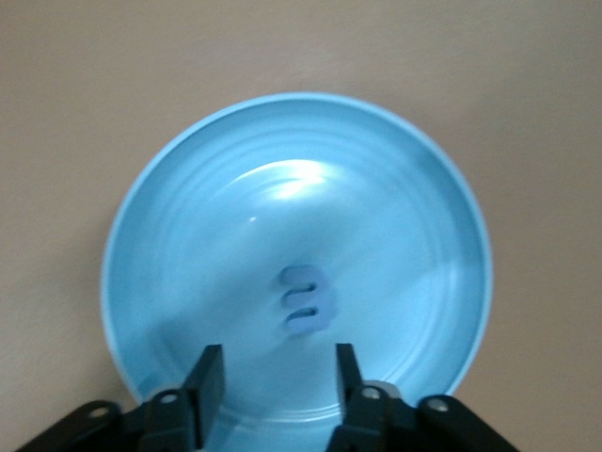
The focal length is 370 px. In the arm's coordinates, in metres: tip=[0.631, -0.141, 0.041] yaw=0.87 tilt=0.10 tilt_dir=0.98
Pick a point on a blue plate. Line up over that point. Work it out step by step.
Blue plate: at (188, 188)
Where the gripper would land: (276, 327)
Error right in the image ≈ -0.043 m
Error up in the image ≈ 0.077 m
Image right, in the arm's axes = (cos(yaw), sin(yaw)) = (cos(0.87), sin(0.87)) = (0.645, 0.764)
Image up, in the arm's axes = (-sin(yaw), cos(yaw)) = (-0.764, 0.645)
Move = error right × image right + error up × image up = -0.043 × (0.645, 0.764) + 0.077 × (-0.764, 0.645) = (-0.087, 0.017) m
New position = tip + move = (0.631, -0.141) + (-0.087, 0.017) = (0.544, -0.124) m
Length of the move = √((-0.087)² + 0.017²) = 0.089 m
Lined up to begin with (within 0.02 m)? 0.089 ≥ 0.02, so no
